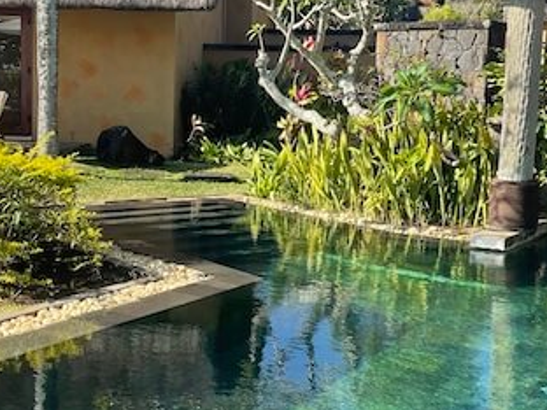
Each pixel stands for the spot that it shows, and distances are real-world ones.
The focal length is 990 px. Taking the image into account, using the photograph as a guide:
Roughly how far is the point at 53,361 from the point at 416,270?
3681 mm

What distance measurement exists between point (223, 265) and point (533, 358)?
299 centimetres

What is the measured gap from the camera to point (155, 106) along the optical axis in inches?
608

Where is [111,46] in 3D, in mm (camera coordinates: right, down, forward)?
(-2548, -2494, 15494)

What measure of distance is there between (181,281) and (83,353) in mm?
1900

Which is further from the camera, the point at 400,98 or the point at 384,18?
the point at 384,18

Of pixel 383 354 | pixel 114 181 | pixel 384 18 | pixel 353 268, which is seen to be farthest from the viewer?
pixel 384 18

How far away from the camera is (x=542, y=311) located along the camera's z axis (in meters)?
6.99

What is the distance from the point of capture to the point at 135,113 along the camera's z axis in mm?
15518

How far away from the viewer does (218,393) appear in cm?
511

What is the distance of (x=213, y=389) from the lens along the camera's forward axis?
16.9ft

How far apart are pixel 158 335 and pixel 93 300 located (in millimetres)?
883

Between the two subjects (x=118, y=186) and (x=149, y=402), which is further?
(x=118, y=186)

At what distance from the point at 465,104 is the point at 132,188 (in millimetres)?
4164

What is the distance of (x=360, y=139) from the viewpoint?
11.3 m

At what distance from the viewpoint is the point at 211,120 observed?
53.9 feet

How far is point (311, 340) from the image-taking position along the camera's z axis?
614 centimetres

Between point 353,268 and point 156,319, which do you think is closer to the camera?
point 156,319

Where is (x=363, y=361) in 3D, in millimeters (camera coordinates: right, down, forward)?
(520, 903, 5745)

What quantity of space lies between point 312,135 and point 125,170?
2.81 meters

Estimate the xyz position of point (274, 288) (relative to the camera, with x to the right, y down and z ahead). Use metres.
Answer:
(0.01, 0.62, 7.46)

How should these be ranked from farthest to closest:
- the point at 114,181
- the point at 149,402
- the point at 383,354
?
the point at 114,181 → the point at 383,354 → the point at 149,402

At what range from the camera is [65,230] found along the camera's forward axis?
7193 mm
